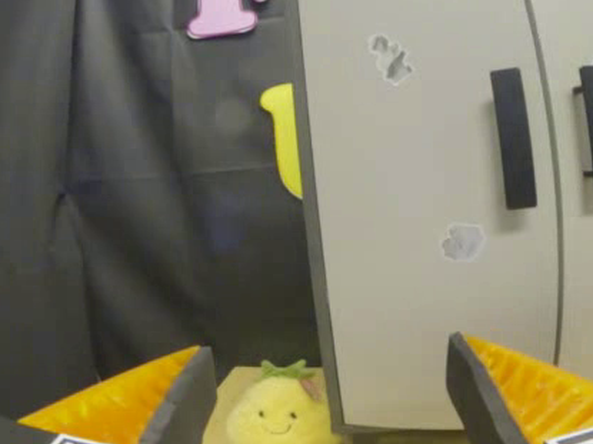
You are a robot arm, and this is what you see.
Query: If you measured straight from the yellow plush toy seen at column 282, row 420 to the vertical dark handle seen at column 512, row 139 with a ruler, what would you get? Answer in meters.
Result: roughly 0.625 meters
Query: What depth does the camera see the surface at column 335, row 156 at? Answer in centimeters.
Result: Roughly 53.0 centimeters from the viewpoint.
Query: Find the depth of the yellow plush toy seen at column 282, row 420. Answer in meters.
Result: 0.732 meters, roughly.
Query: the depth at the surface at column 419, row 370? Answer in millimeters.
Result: Around 554 millimeters.
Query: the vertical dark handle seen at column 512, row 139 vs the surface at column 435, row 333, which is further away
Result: It's the surface at column 435, row 333.
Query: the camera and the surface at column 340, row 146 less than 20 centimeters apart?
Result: no
